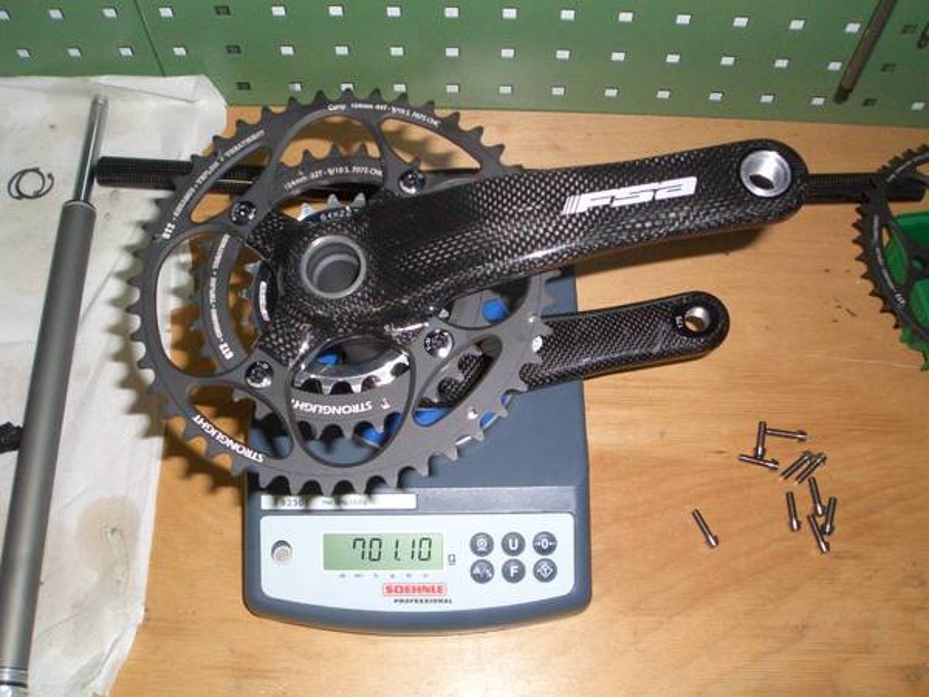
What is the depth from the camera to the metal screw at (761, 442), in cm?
60.2
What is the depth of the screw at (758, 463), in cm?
59.5
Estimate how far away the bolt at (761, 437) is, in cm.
60.2
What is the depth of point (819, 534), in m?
0.573
